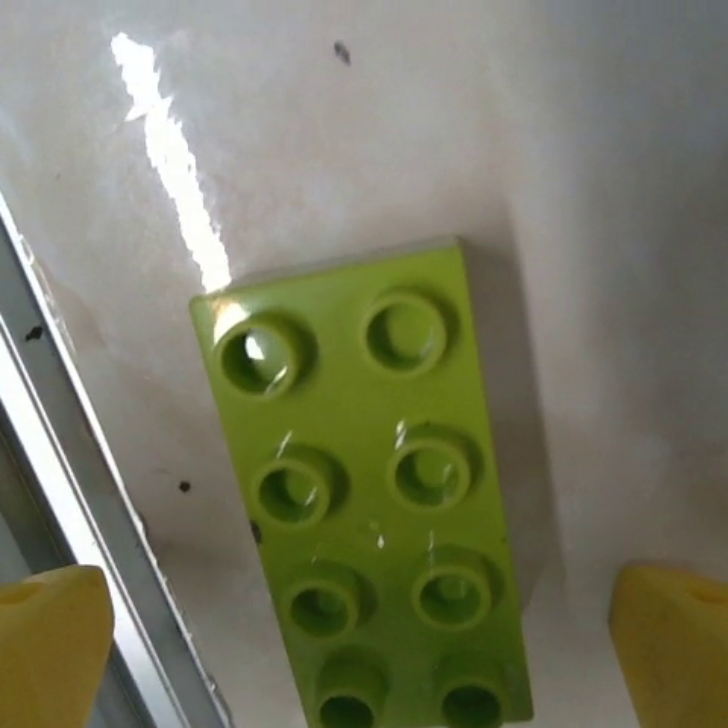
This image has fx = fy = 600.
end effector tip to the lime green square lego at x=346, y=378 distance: 4.3 cm
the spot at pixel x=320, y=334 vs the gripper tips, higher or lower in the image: higher
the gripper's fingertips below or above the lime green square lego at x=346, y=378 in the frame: below
